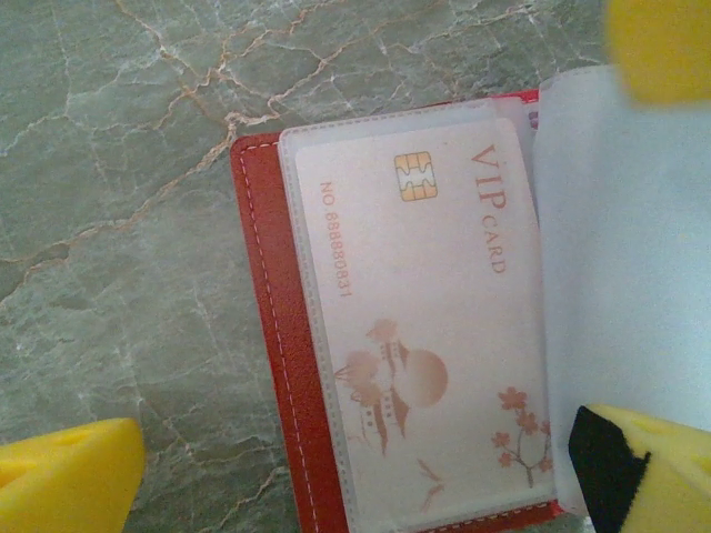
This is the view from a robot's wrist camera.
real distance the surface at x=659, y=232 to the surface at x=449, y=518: 8.4 centimeters
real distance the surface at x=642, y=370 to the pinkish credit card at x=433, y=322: 4.8 centimeters
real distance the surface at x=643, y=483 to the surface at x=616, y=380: 3.3 centimeters
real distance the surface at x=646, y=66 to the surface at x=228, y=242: 9.2 centimeters
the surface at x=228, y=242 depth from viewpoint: 11.3 centimeters
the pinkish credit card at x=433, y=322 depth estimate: 10.8 centimeters
